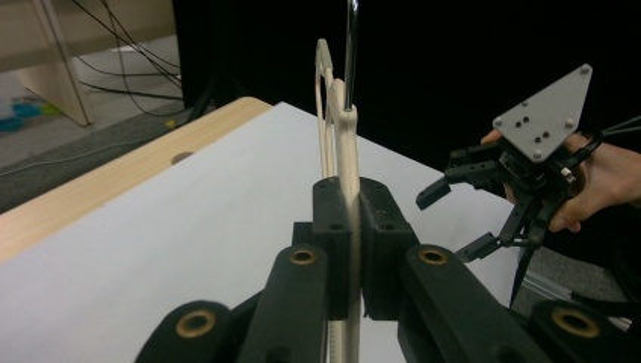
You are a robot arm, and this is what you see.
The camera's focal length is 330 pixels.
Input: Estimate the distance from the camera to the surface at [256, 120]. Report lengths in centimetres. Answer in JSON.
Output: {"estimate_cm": 62.3}
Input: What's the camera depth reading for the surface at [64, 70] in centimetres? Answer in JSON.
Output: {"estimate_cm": 133.1}
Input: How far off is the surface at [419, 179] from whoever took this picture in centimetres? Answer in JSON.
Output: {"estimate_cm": 56.2}
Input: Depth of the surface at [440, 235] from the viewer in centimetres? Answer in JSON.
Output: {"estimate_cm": 47.2}
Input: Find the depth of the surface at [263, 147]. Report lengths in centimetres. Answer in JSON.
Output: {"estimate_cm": 56.4}
